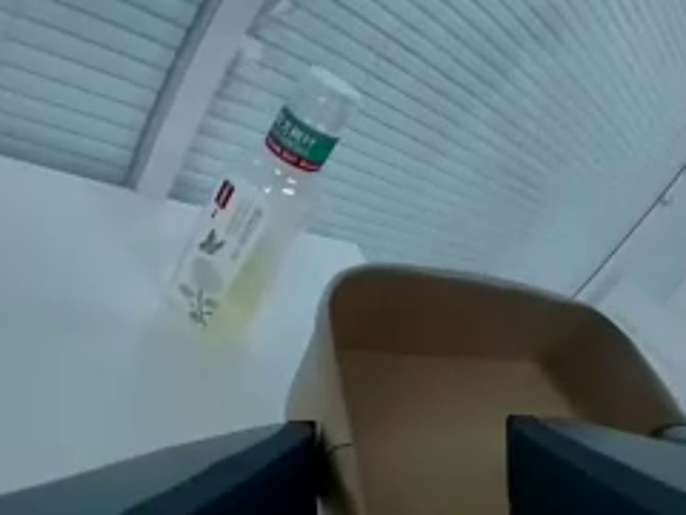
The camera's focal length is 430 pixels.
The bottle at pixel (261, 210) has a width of 5.3 cm.
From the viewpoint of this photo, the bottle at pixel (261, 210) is 25.3 cm away.
